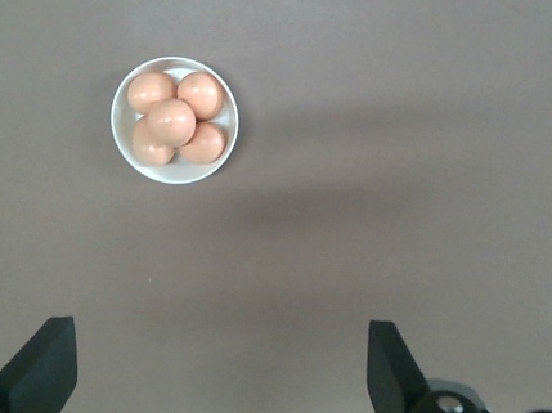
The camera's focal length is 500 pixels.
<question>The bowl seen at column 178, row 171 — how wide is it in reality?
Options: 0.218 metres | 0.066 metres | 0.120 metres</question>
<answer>0.120 metres</answer>
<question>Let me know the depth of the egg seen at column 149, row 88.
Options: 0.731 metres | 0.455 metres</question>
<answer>0.455 metres</answer>
